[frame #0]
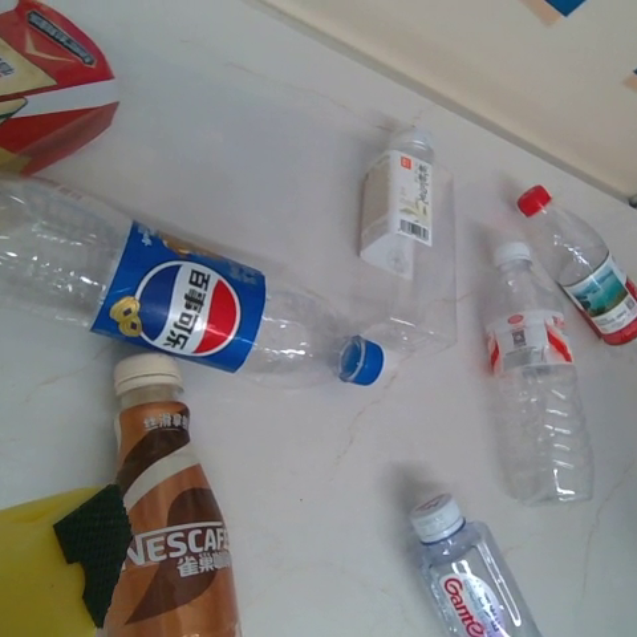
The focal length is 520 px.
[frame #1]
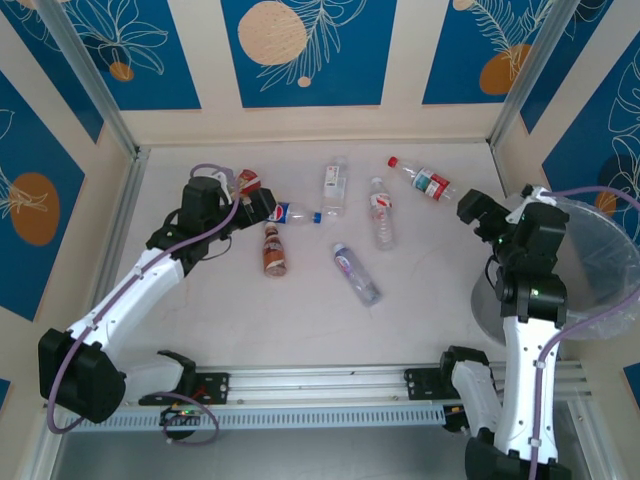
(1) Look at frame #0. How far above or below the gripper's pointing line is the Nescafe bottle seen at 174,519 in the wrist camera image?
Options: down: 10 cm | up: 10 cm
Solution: down: 10 cm
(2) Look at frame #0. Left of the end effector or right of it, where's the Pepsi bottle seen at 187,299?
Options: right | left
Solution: left
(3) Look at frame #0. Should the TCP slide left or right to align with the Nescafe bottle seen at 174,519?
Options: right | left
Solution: left
